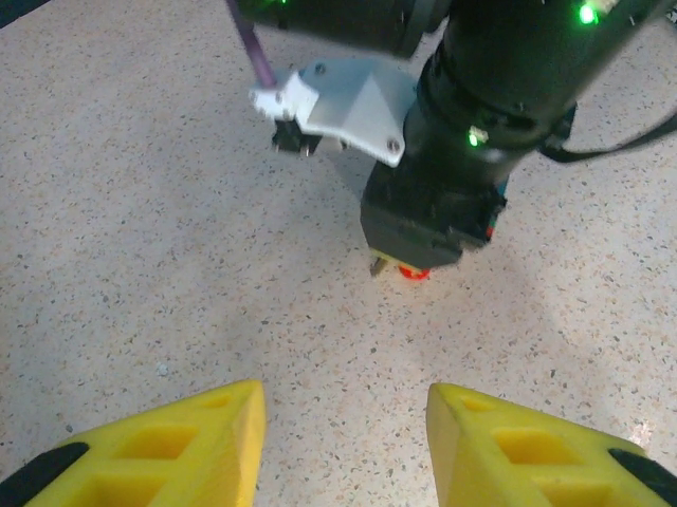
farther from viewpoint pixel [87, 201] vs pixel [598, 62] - pixel [87, 201]
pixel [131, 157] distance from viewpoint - 34.5 cm
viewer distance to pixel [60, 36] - 42.0 cm
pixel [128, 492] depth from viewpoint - 6.0 cm
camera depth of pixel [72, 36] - 41.9 cm
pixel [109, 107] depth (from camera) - 37.2 cm
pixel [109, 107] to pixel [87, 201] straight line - 10.2 cm
